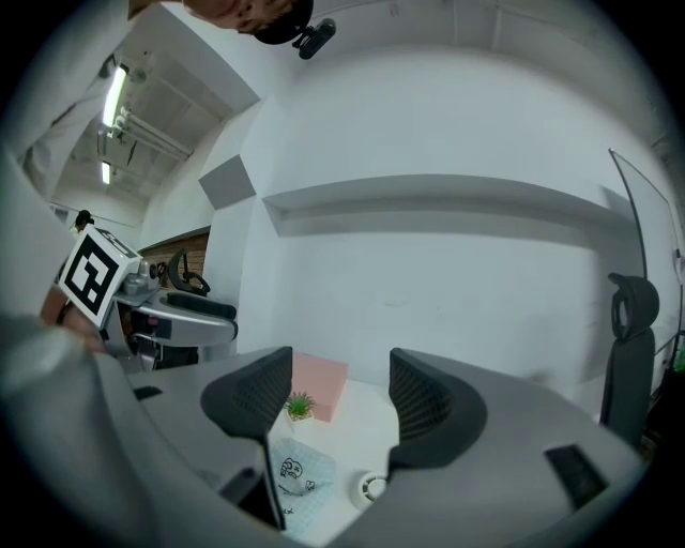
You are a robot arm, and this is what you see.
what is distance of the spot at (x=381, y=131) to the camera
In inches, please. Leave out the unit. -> 20.6
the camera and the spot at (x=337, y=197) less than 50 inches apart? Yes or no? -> yes
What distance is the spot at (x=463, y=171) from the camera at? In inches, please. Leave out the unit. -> 15.6
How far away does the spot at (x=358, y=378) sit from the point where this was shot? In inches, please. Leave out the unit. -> 21.9
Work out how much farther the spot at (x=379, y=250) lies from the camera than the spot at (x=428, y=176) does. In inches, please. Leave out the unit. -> 6.8
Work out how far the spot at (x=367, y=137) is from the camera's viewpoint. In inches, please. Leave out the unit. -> 21.2
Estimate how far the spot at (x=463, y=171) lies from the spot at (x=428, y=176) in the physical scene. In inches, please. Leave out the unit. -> 4.7
